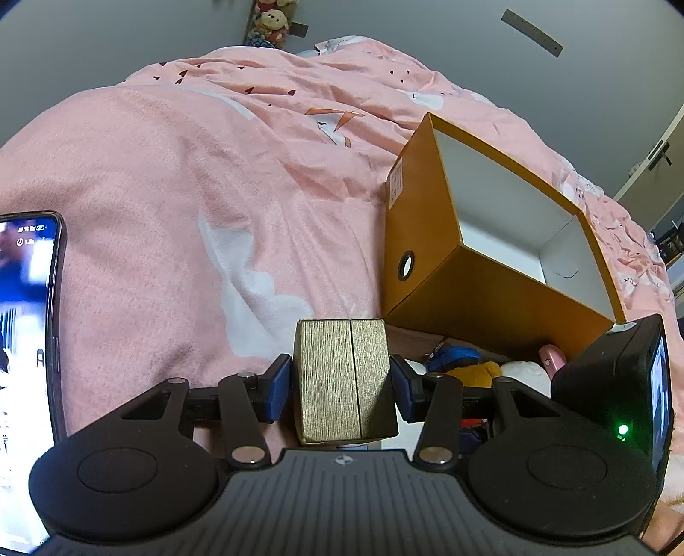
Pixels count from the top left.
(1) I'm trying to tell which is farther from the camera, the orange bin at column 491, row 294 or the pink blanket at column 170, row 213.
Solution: orange bin
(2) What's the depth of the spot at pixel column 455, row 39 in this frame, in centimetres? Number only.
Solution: 139.1
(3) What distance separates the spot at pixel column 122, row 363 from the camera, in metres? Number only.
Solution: 0.090
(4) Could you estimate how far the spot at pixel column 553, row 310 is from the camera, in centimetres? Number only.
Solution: 24.7
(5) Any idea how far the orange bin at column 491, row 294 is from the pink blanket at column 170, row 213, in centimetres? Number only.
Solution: 22.9
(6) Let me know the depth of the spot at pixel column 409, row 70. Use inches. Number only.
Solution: 26.9
